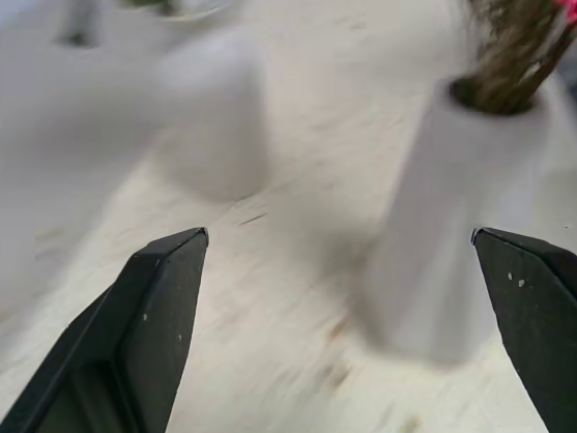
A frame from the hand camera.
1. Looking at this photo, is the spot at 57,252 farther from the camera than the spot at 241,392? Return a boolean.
true
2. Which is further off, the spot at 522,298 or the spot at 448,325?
The spot at 448,325 is the farther one.
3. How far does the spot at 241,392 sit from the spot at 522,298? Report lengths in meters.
0.173 metres or so.
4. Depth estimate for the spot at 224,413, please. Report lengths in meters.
I'd estimate 0.210 metres.
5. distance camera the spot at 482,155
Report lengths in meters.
Roughly 0.136 metres from the viewpoint.
